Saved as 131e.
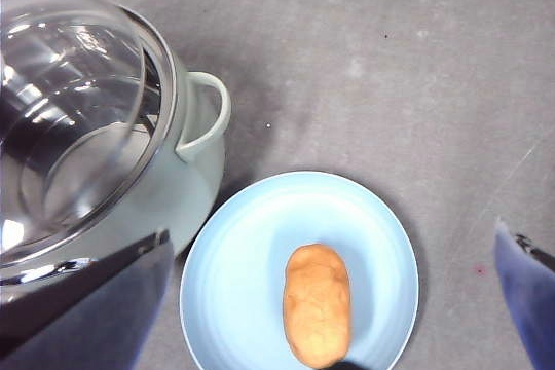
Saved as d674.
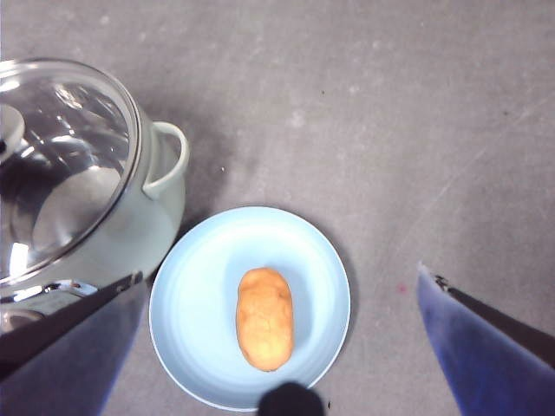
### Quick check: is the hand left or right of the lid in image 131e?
right

